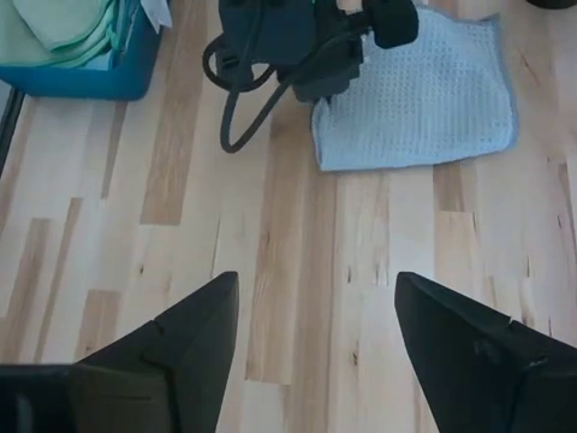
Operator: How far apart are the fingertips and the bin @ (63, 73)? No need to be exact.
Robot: 44 cm
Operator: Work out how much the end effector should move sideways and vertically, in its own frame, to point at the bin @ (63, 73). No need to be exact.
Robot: left 25 cm, up 6 cm
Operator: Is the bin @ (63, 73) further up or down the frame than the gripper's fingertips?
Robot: up
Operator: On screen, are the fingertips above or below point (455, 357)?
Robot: above
